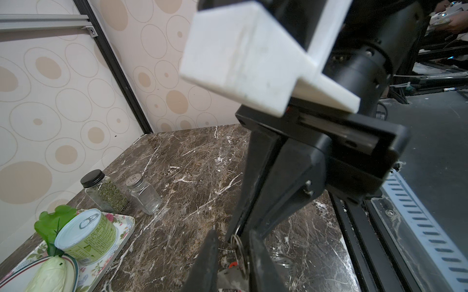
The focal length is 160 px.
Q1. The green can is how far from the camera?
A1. 29.1 cm

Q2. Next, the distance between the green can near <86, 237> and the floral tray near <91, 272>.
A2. 6.4 cm

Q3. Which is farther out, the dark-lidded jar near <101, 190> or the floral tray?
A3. the dark-lidded jar

